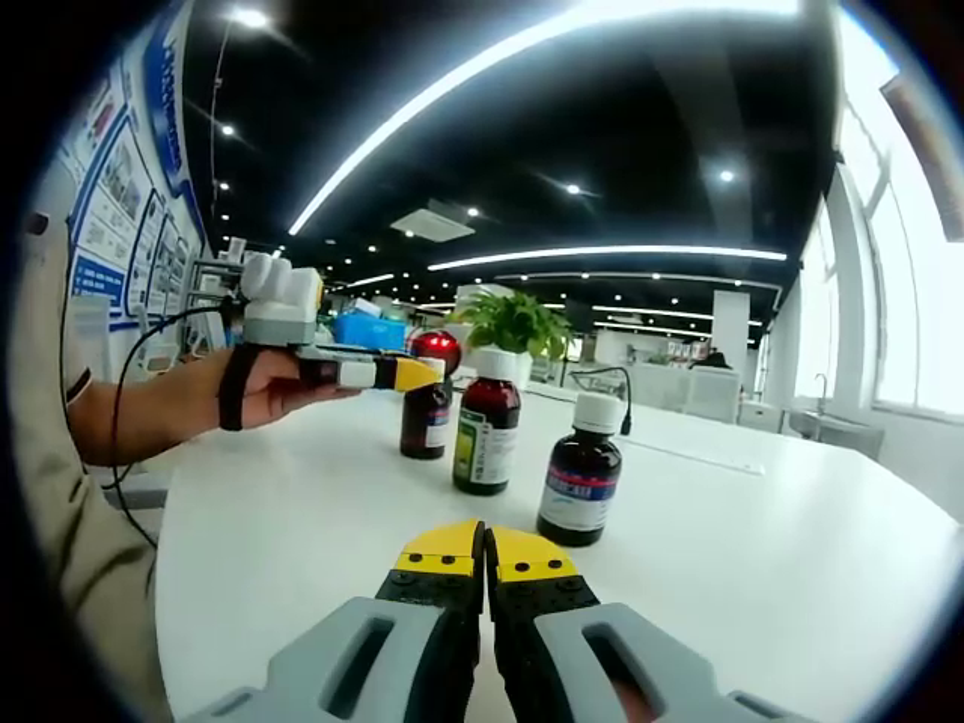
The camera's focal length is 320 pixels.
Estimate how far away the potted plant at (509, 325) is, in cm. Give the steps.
Actual size ≈ 28.6 cm
Opposite edges: (474, 297), (543, 353)
Size in the image = √((543 − 474)² + (353 − 297)²) = 89 px
Depth = focal length × actual size / size in the image = 320 × 28.6 / 89 = 102.8 cm
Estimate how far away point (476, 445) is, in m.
0.242
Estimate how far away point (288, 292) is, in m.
0.217
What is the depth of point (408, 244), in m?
4.920
